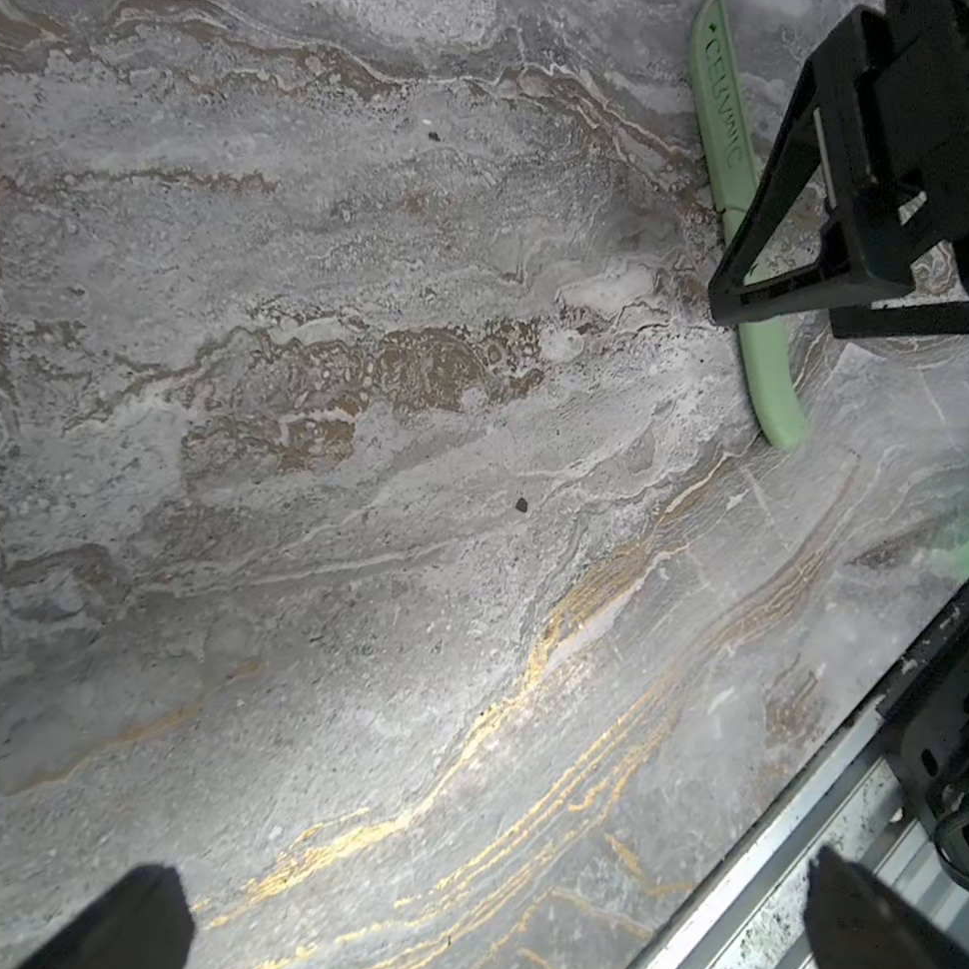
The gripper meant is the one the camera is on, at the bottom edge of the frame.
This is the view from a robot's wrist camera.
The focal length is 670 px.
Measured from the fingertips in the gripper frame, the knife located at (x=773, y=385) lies 4.1 in to the right, 0.7 in up and 7.4 in forward.
